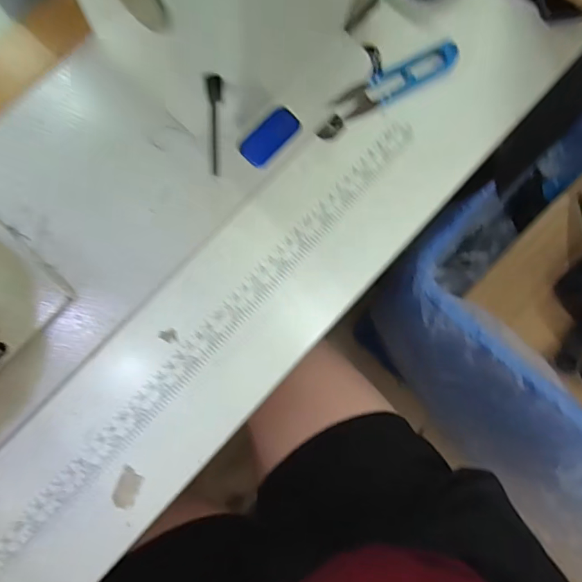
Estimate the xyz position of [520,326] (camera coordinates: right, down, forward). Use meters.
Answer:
(0.364, 0.057, 0.706)

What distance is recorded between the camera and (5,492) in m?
0.317

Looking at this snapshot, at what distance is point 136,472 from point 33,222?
20.1 cm

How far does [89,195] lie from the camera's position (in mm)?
345

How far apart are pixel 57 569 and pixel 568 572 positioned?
24.21 inches

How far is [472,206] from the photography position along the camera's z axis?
532mm

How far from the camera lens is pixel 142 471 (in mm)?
320

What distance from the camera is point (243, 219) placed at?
1.163 feet

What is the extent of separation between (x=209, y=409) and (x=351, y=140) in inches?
9.42

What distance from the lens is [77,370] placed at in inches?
13.08

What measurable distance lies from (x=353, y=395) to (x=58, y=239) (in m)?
0.333

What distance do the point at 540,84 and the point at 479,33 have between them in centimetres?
6.6

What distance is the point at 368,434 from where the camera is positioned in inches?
19.58

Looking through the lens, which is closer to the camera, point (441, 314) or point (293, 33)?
point (293, 33)

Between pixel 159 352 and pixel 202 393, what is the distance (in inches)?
1.76

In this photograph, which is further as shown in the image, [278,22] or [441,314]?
[441,314]

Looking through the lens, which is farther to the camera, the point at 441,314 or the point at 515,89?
the point at 441,314

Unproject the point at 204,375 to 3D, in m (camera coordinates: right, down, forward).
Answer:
(-0.064, 0.063, 0.332)

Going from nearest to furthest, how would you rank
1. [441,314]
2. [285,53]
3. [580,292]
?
[285,53] → [441,314] → [580,292]

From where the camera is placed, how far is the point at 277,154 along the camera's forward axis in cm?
36.1

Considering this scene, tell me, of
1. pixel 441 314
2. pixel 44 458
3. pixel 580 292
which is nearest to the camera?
pixel 44 458

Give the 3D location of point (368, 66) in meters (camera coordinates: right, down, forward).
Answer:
(0.064, -0.187, 0.370)

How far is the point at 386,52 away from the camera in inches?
14.85
